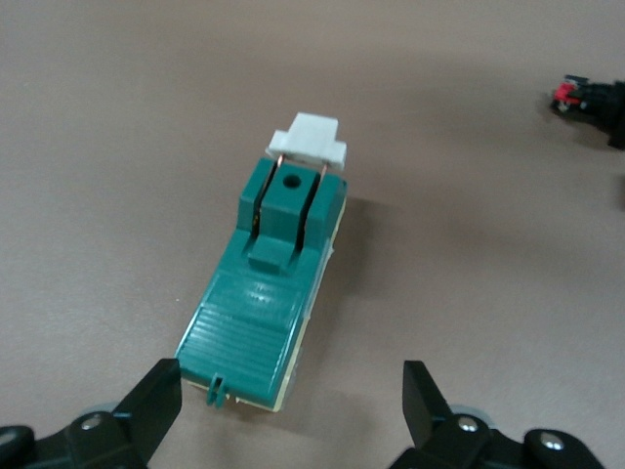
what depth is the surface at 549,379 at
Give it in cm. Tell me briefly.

17.8 cm from the camera.

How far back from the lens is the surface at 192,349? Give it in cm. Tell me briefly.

Roughly 15.1 cm from the viewpoint.

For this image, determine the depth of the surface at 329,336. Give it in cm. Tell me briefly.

The camera is 18.6 cm from the surface at 329,336.

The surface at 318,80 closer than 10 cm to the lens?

No.

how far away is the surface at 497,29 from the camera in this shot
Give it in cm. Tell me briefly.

The camera is 34.5 cm from the surface at 497,29.

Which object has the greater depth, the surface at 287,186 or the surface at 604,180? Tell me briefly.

The more distant is the surface at 604,180.

